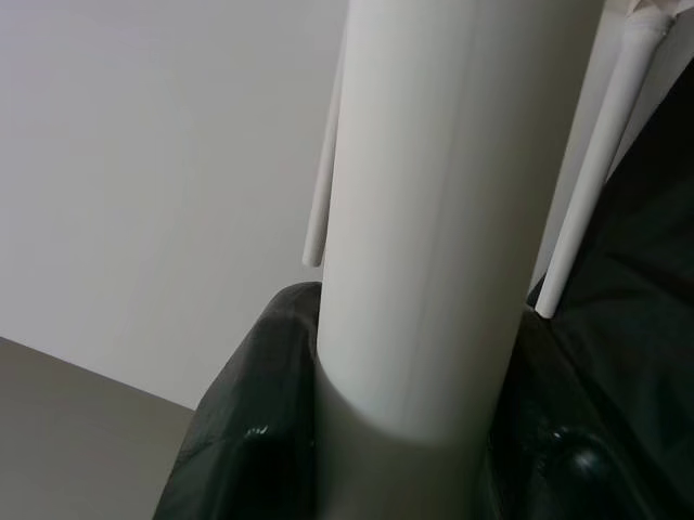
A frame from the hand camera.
Along the camera's viewing axis, the white tube at (444, 206) is 55 mm out.
Pixel (380, 390) has a depth from the camera of 61 mm.
The distance from the camera to pixel (177, 468) comes out to 57 mm.
The camera sees pixel (357, 397) at a depth of 62 mm.
The camera depth at pixel (251, 386) is 59 mm.
